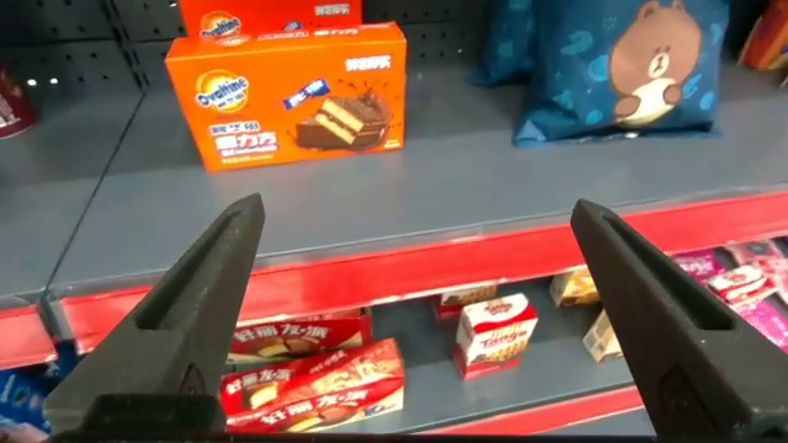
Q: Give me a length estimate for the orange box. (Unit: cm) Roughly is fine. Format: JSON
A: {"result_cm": 17}
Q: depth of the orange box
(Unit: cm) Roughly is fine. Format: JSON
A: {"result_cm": 31}
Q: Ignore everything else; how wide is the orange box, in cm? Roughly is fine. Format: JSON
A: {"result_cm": 10}
